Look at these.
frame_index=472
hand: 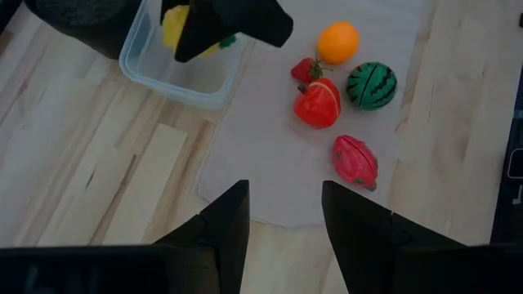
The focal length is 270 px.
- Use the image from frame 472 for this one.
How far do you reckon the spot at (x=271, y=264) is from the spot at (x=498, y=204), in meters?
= 0.327
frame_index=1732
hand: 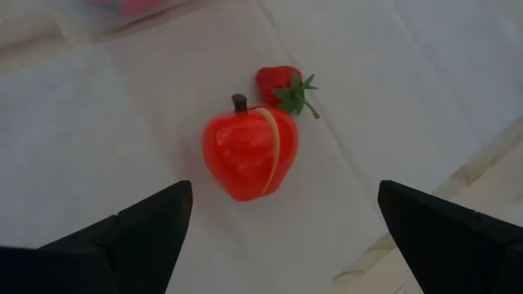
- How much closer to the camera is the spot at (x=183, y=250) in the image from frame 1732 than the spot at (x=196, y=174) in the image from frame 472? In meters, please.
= 0.170
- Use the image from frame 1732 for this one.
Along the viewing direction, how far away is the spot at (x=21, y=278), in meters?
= 0.040
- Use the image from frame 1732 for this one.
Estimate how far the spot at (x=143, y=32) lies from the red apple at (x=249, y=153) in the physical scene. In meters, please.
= 0.119
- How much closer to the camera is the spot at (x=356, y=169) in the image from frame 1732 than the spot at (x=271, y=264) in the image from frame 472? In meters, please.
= 0.116
